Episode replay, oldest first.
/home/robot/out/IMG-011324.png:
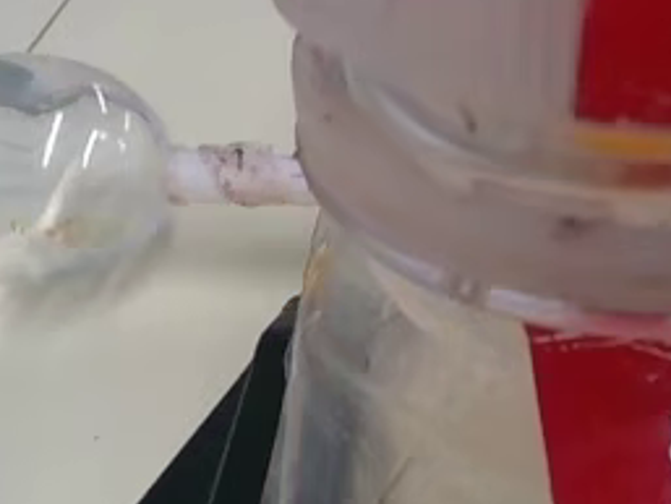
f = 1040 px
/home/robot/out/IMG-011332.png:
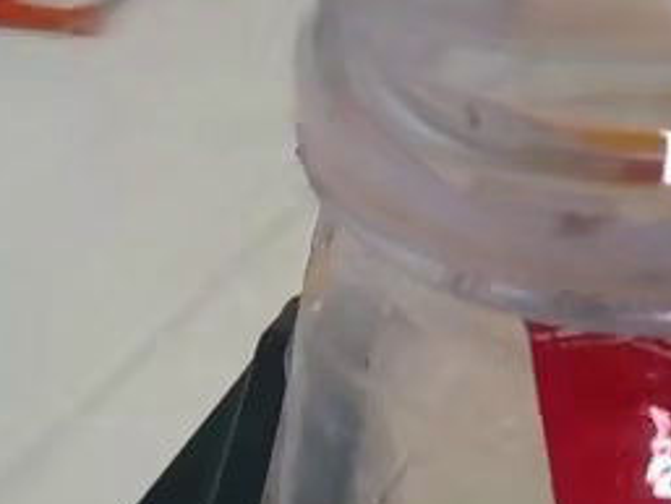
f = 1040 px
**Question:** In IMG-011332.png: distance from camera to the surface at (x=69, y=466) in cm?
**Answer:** 28

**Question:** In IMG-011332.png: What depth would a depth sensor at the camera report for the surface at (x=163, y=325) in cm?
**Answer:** 33

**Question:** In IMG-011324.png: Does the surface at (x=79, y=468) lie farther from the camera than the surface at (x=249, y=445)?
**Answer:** Yes.

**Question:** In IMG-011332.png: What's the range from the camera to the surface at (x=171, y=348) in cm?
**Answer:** 32

